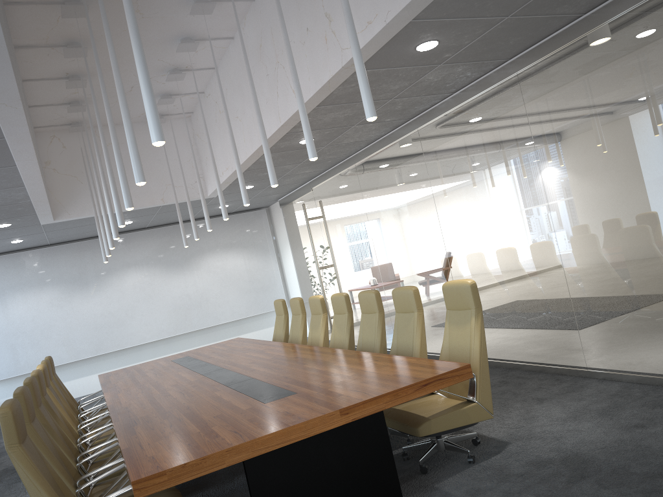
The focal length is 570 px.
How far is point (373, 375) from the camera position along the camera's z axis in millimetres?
4356

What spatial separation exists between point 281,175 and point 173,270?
4.40 metres

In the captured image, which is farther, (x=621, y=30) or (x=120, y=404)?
(x=120, y=404)

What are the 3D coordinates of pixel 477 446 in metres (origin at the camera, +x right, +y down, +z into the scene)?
(1.24, 1.68, 4.89)

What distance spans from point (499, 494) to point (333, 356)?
213 centimetres

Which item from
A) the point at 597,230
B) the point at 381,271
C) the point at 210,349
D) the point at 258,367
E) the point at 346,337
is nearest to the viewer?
the point at 597,230

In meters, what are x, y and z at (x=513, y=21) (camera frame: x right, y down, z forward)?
(1.59, -1.98, 5.00)

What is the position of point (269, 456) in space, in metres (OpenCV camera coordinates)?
(-0.39, 1.30, 3.58)

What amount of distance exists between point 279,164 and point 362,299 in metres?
3.39

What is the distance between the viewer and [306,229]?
485 inches

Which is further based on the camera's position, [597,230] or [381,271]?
[381,271]

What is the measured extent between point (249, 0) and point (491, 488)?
5.66m

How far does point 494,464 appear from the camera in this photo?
4430 millimetres

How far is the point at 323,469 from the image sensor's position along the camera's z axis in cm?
371

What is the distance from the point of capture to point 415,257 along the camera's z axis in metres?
8.67

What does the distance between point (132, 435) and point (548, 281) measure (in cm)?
454

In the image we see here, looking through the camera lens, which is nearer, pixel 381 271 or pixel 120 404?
pixel 120 404

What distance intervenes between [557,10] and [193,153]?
5.13 m

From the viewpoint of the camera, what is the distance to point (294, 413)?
12.3 ft

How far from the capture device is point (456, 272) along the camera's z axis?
783 centimetres

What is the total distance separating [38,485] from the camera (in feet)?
11.2

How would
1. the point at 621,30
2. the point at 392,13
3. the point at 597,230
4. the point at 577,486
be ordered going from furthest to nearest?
the point at 597,230 > the point at 621,30 > the point at 392,13 > the point at 577,486

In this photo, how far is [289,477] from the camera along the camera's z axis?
142 inches
